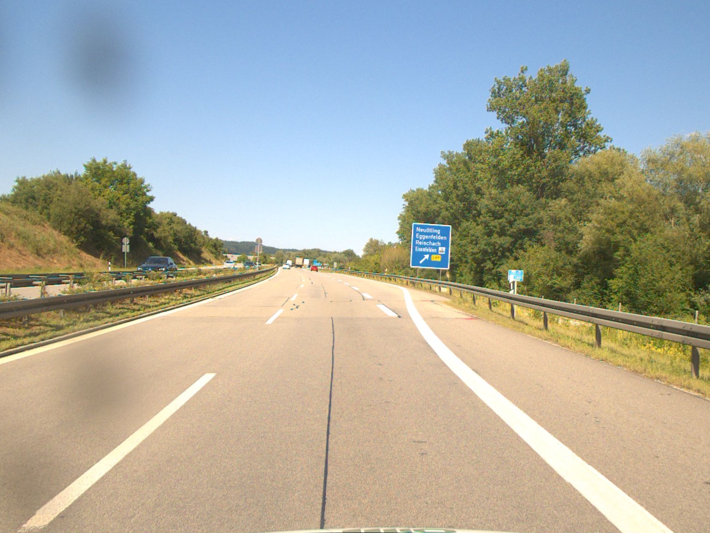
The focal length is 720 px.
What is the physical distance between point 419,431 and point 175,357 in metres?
6.46

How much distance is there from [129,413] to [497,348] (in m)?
7.74

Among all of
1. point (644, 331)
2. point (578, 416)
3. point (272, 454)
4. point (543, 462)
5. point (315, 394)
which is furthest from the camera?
point (644, 331)

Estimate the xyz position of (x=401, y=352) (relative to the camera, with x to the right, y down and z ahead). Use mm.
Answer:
(834, 1460, 12706)

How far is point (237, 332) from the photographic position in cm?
1664

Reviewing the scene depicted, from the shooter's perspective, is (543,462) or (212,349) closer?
(543,462)

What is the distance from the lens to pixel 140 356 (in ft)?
40.0

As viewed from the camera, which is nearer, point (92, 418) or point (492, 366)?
point (92, 418)

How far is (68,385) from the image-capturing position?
9.35 meters

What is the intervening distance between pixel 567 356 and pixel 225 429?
7209 millimetres

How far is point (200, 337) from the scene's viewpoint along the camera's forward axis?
1538 cm

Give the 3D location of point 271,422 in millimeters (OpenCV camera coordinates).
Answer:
(-826, 1473, 7105)

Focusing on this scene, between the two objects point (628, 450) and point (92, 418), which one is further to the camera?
point (92, 418)

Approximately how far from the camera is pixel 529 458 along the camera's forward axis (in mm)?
5723

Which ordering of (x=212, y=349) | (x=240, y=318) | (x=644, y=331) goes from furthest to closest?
(x=240, y=318) → (x=212, y=349) → (x=644, y=331)

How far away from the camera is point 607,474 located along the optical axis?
5.37 meters

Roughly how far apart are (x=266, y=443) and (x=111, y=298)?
1454cm

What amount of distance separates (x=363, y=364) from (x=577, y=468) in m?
6.03

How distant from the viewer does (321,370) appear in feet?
34.8

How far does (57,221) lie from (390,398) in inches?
3121

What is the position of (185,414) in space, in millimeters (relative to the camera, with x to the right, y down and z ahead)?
(-1759, 1467, 7469)

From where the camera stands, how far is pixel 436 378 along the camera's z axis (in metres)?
10.0

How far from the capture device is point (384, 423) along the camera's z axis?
23.1 ft
